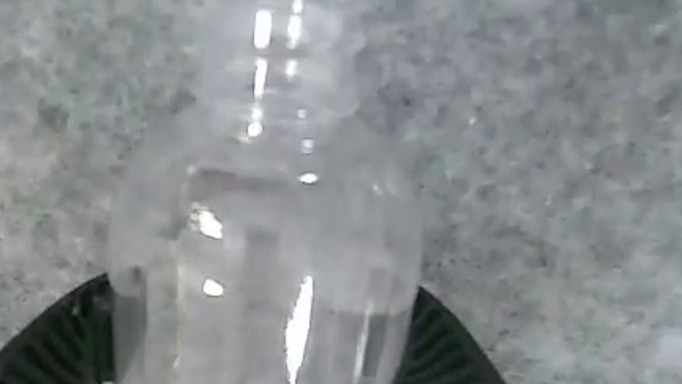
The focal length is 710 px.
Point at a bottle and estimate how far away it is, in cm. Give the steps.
Location: (266, 220)
Endpoints: (111, 269), (417, 269)
Apparent size = 417 - 111 = 306 px
Real size: about 5.2 cm
Depth = focal length * real size / apparent size = 710 * 5.2 / 306 = 12.1 cm
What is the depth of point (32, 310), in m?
0.134
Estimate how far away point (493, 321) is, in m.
0.132
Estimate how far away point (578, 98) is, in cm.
11.4
